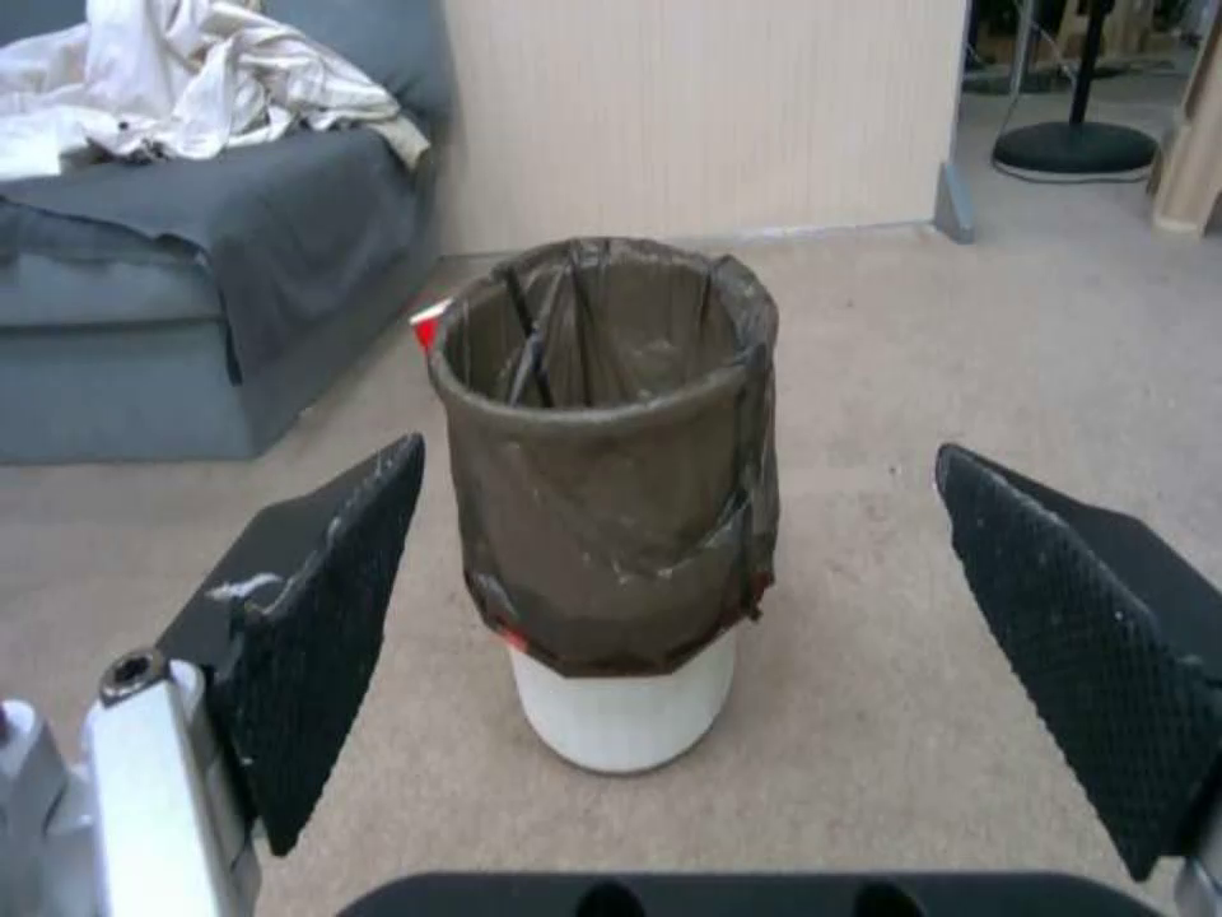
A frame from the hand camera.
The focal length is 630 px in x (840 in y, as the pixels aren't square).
The range from the camera to the trash can is twenty-three inches.
The estimated width of the trash can is nine inches.
